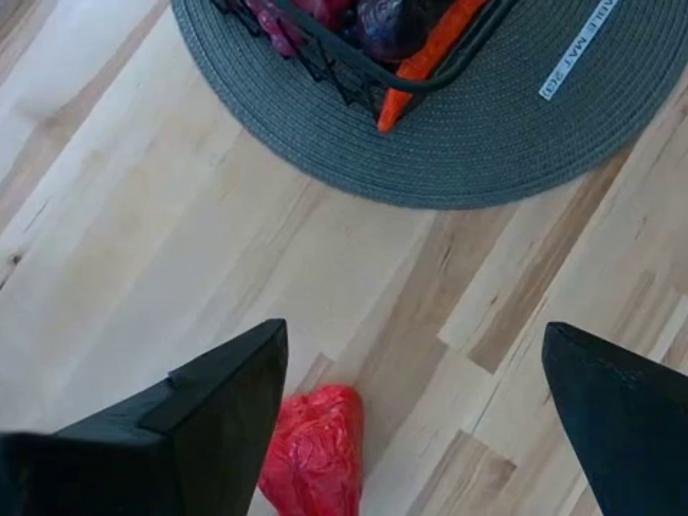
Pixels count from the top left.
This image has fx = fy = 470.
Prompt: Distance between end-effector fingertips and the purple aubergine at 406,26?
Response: 179 mm

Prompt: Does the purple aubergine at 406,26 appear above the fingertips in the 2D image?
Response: yes

